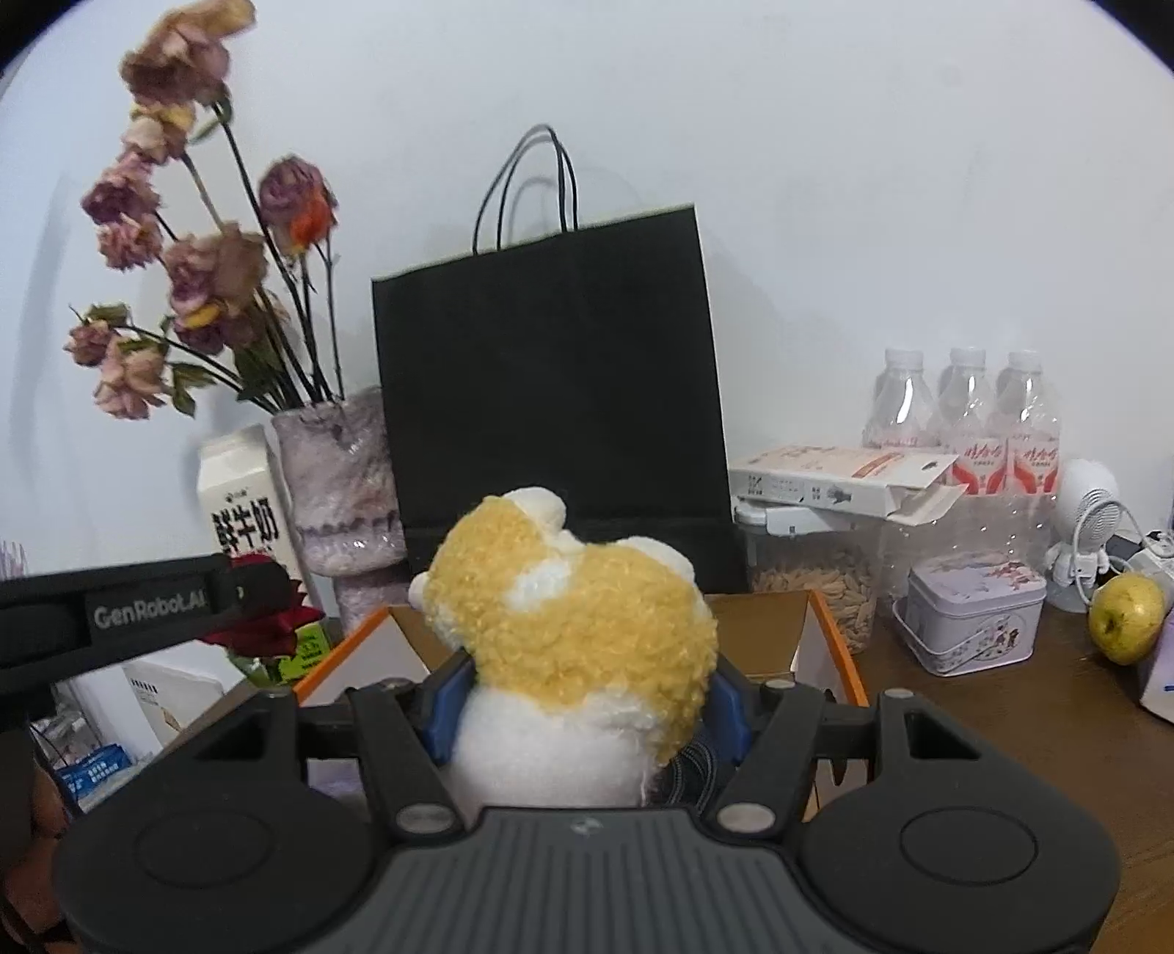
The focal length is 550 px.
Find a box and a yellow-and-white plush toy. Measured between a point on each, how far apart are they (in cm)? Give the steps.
Box: at (894, 485), depth ≈ 29.0 cm
Yellow-and-white plush toy: at (593, 643), depth ≈ 11.2 cm
Gap in the image plane ≈ 18.9 cm
Depth gap = 29.0 − 11.2 = 17.8 cm
Total distance = √(gap in the image plane² + depth gap²) = √(18.9² + 17.8²) = 26.0 cm
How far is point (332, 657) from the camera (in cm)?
34.3
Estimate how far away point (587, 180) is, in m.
0.401
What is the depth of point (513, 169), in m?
0.398
